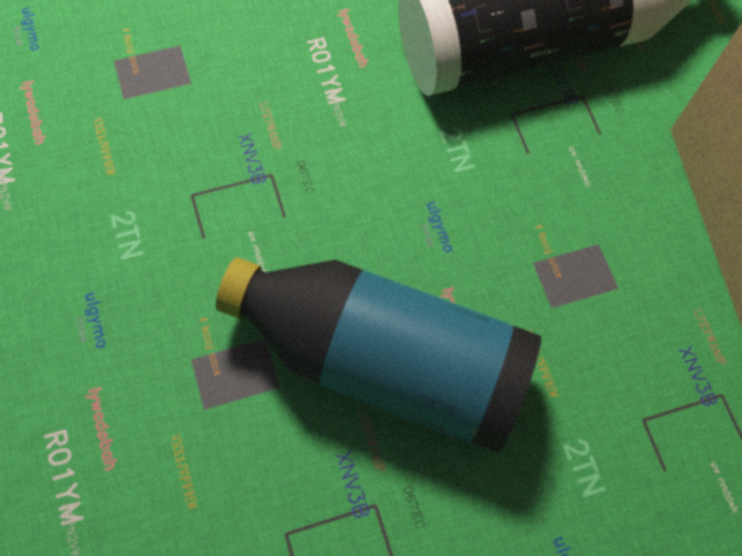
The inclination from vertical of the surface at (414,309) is 68°.
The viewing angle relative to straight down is 22°.
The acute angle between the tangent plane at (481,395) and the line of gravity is 59°.
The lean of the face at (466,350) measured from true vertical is 88°.
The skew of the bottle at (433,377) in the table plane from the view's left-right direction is 21°.
